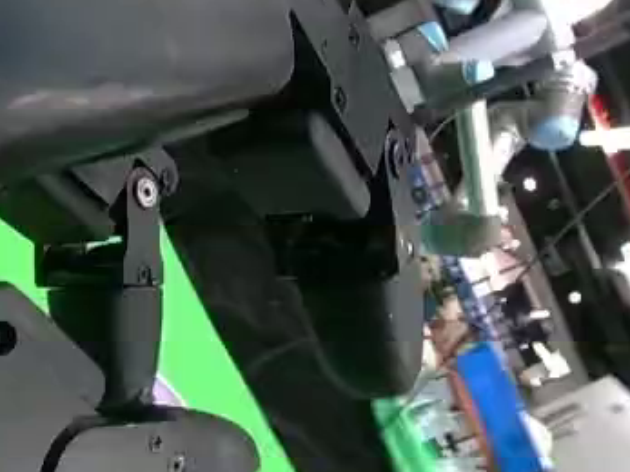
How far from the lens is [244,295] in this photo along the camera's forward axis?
108.1cm

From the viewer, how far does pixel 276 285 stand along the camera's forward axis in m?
1.077

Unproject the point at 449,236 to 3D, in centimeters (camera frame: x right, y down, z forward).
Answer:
(34.1, 0.4, 183.6)

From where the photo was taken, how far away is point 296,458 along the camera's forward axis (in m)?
1.097

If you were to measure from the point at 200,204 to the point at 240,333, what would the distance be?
20.4cm

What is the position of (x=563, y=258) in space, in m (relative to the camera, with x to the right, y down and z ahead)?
(2.234, 0.210, 6.457)

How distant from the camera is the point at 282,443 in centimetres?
109.6

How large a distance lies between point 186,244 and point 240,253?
8.4 centimetres

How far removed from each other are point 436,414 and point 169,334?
0.714 m

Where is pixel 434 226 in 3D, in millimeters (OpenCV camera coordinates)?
(310, -24, 1874)

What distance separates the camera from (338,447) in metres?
1.093

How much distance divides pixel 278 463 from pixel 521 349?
6281 millimetres

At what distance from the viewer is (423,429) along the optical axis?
114.0 centimetres

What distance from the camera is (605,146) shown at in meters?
6.188

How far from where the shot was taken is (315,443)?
1094 mm

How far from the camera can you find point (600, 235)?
21.032 feet

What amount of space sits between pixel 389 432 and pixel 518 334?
5.769 metres

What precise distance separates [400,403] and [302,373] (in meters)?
0.161
